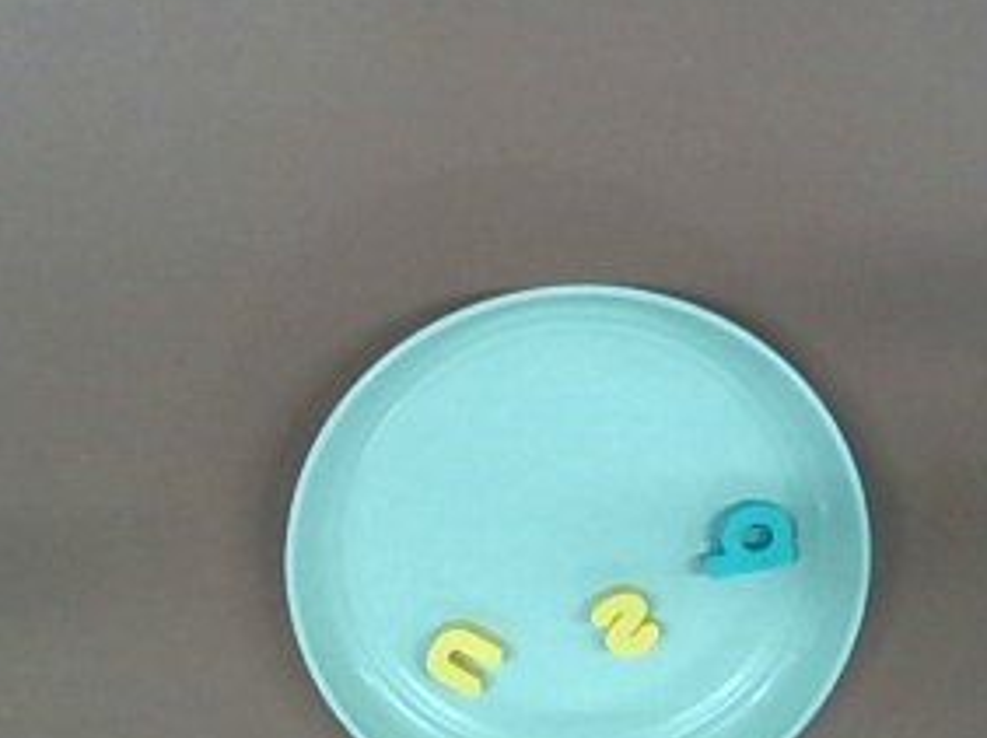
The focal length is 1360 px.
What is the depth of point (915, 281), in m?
0.461
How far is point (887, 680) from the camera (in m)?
0.498
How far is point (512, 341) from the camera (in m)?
0.455
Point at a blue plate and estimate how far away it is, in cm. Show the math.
Position in the image: (561, 449)
Opposite edges: (288, 559), (869, 559)
Size in pixels = 869 − 288 = 581 px
Actual size ≈ 19.7 cm
Depth = focal length × actual size / size in pixels = 1360 × 19.7 / 581 = 46.1 cm
